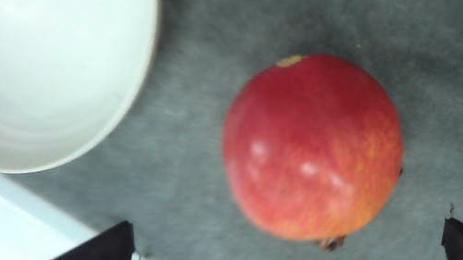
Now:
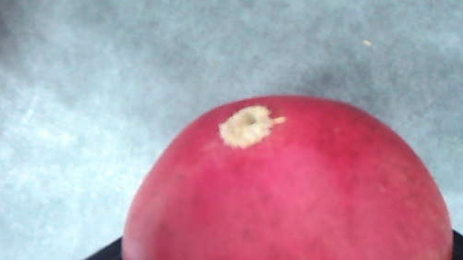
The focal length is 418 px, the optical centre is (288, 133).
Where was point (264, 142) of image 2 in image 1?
[298, 63]
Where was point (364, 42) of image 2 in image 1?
[356, 45]
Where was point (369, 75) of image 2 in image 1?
[360, 65]
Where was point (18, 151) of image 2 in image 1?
[150, 125]
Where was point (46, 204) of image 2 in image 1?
[159, 164]
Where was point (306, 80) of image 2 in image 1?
hidden
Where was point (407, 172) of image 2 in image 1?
[369, 80]
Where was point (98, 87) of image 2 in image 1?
[205, 80]
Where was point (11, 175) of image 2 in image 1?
[141, 143]
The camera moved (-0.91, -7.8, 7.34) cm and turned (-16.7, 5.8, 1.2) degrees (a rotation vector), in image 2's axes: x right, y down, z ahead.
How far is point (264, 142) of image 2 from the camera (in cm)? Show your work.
Match in image 1: (298, 63)
Lens distortion: small
With the camera's turn undone = (298, 63) rotated by (16.7, -5.8, -1.2) degrees = (251, -73)
Parallax in y = -73 − 142 = -215 px
Pixels from centre = -73 − 133 = -206 px
Depth = (focal length × move down − pixels from centre × move ahead) ÷ parallax = (418 × (-7.8) − (-206) × 7.34) ÷ (-215) = (-3260.4 − (-1512.04)) ÷ (-215) = -1748.36 ÷ (-215) = 8.1 cm
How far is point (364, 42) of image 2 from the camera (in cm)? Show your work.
Match in image 1: (356, 45)
Lens distortion: small
With the camera's turn undone = (356, 45) rotated by (16.7, -5.8, -1.2) degrees = (315, -94)
Parallax in y = -94 − 42 = -136 px
Pixels from centre = -94 − 133 = -227 px
Depth = (focal length × move down − pixels from centre × move ahead) ÷ parallax = (418 × (-7.8) − (-227) × 7.34) ÷ (-136) = (-3260.4 − (-1666.18)) ÷ (-136) = -1594.22 ÷ (-136) = 11.7 cm
